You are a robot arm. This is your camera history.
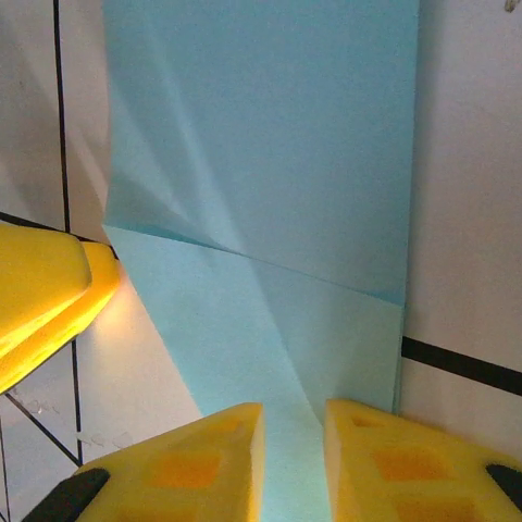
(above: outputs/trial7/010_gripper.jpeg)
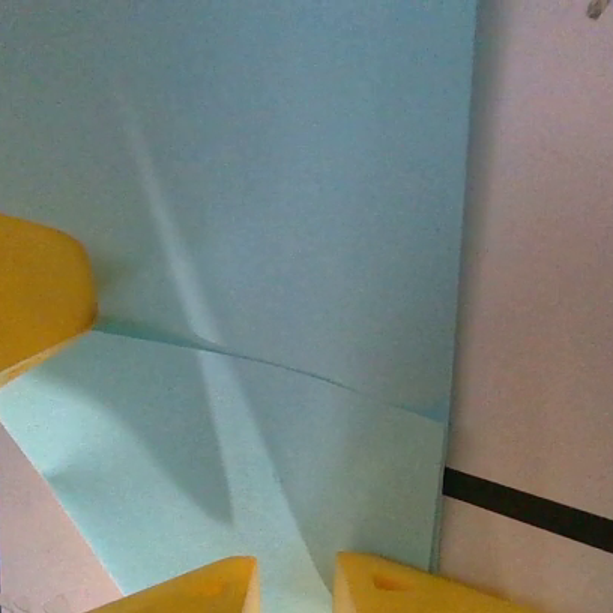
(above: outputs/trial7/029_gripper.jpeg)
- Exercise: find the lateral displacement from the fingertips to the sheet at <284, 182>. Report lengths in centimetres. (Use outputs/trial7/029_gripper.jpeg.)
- 0.2 centimeters to the left
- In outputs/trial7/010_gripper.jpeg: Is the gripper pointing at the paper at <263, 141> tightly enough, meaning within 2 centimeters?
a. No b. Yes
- a
